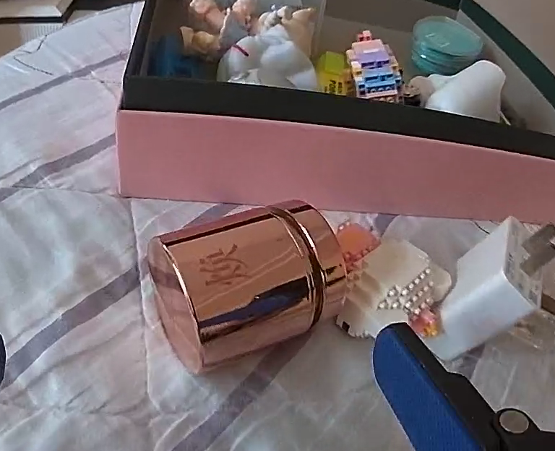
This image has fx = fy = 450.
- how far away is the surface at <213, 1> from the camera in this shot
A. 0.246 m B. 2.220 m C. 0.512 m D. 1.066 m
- A
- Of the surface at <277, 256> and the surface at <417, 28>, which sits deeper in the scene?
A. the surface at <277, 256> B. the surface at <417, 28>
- B
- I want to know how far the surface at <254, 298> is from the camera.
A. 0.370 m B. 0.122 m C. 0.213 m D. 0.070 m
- B
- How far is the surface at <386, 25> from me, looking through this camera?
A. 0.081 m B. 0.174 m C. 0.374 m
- C
